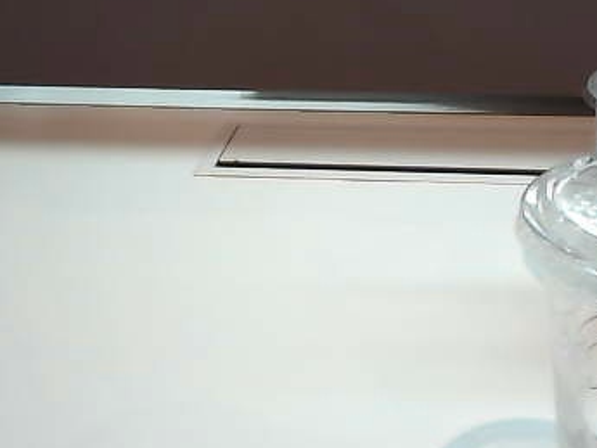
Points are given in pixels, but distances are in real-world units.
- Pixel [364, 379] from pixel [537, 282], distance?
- 137 millimetres
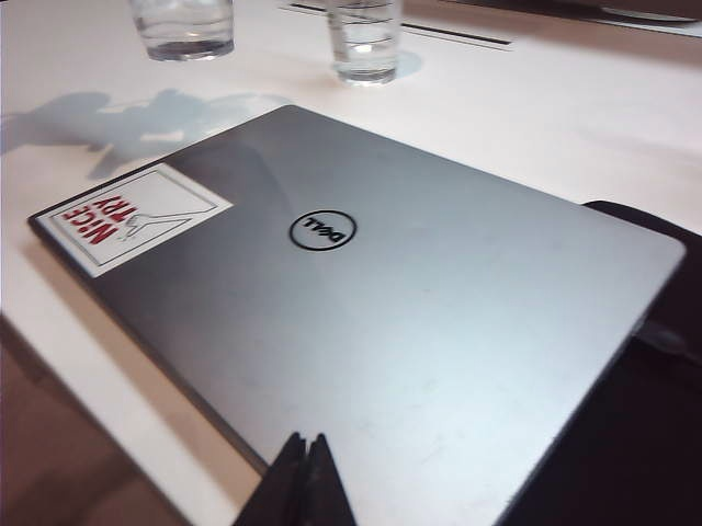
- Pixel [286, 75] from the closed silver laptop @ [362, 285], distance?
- 378 millimetres
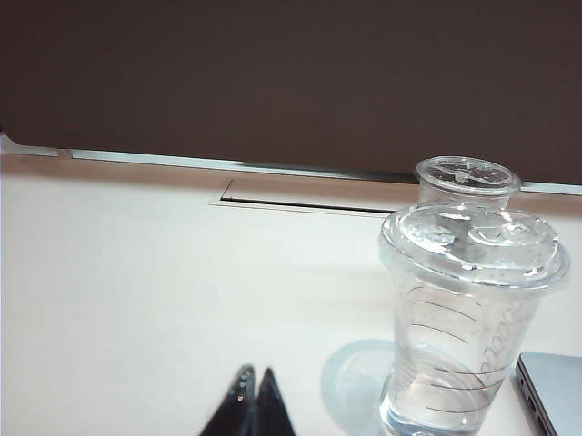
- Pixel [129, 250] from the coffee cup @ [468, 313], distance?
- 389 millimetres
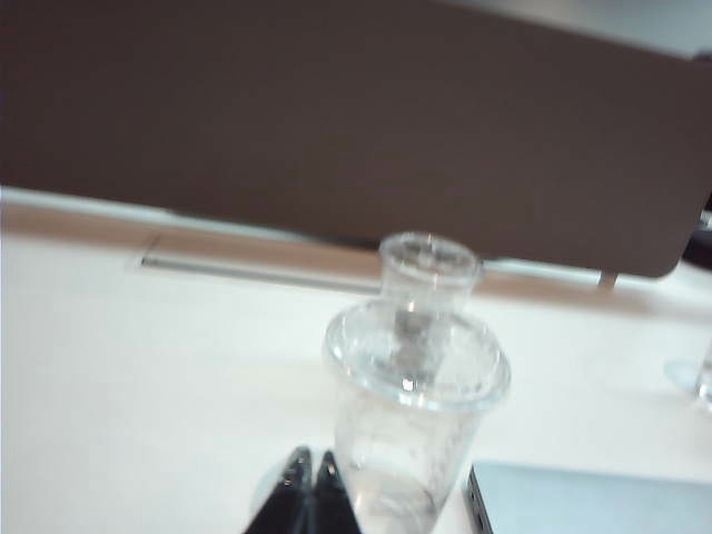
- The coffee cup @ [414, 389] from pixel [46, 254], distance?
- 528 millimetres
